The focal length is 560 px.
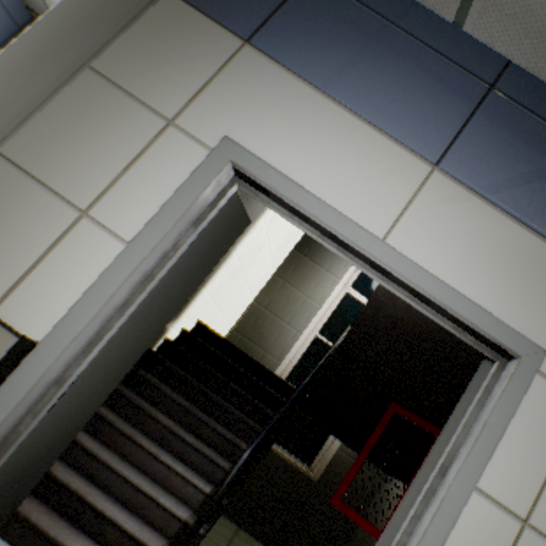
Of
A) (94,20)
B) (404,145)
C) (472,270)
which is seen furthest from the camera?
(94,20)

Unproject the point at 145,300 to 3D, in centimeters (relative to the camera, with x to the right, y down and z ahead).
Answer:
(-51, 10, 251)

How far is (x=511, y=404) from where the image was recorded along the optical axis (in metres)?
2.00

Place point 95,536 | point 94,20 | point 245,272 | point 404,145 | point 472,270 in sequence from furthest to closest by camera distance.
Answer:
point 245,272 > point 95,536 > point 94,20 > point 404,145 > point 472,270

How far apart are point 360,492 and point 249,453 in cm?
460

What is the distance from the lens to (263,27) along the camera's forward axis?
252 cm

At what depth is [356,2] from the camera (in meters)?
2.53

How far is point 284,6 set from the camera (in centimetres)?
254

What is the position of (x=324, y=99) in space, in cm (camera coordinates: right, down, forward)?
(24, -76, 241)

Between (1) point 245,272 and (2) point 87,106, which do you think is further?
(1) point 245,272

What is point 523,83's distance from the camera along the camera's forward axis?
7.83 feet

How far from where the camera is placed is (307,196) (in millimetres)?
2258

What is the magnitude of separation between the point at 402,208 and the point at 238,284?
509 centimetres

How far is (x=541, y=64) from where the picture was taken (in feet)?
7.59

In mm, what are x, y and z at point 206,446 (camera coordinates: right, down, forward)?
(-504, 1448, 5033)

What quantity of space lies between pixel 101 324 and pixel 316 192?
3.14 ft

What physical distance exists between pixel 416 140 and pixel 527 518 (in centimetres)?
154

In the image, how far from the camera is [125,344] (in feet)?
8.47

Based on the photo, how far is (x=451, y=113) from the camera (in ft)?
7.76

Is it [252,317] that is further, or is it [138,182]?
[252,317]

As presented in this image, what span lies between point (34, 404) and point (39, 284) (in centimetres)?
43

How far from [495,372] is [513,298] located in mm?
306
